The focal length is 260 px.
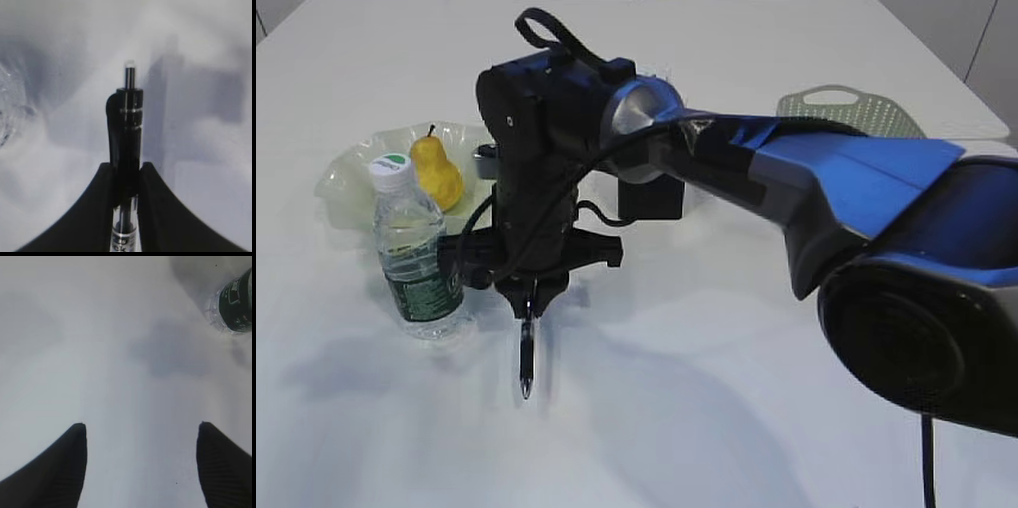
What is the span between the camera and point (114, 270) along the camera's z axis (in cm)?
27.4

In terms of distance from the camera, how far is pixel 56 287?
0.267 m

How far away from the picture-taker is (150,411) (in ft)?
0.932

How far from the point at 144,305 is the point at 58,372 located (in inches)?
4.59

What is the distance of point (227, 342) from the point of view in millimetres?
294

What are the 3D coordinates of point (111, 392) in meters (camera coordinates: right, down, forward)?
(-0.016, 0.011, 0.277)

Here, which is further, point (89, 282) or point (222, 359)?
point (222, 359)

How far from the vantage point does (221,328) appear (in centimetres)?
28.0

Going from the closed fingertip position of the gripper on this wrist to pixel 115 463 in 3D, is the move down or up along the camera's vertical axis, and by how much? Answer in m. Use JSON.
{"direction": "down", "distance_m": 0.059}

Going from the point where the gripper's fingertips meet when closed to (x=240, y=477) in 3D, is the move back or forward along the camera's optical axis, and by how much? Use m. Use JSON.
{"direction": "back", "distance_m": 0.045}

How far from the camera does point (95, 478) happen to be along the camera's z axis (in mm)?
278

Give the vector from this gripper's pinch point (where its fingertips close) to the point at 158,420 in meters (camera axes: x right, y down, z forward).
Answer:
(0.029, 0.014, 0.164)

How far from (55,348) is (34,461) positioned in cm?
19.6

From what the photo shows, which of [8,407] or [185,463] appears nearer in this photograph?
[8,407]

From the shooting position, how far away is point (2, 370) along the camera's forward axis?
0.263 m

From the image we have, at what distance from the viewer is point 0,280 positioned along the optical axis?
26.0 cm

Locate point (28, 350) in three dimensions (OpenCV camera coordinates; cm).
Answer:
(-9.8, -3.2, 26.5)

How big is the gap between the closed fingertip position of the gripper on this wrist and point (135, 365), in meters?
0.165

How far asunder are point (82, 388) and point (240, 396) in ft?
0.594

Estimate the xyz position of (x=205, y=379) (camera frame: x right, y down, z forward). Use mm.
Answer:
(91, -3, 292)

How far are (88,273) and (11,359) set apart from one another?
0.118 m

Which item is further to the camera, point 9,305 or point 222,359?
point 222,359

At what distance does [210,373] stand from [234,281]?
0.330 ft

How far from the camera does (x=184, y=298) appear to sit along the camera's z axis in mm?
285

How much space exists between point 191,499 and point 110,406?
139 millimetres
